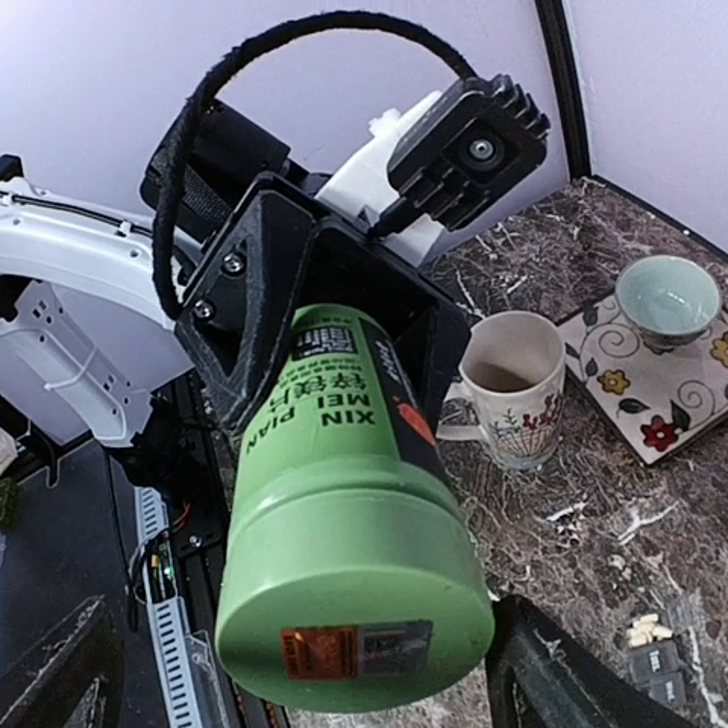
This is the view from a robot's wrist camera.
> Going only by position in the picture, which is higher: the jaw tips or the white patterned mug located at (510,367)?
In the picture, the white patterned mug located at (510,367) appears higher than the jaw tips.
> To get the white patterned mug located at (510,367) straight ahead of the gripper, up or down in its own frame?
Move the gripper down.
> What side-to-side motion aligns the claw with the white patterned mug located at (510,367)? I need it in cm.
It's 18.8 centimetres right.
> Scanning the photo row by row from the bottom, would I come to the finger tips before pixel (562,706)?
No.
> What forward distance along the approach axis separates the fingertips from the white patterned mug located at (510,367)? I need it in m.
Approx. 0.344 metres.
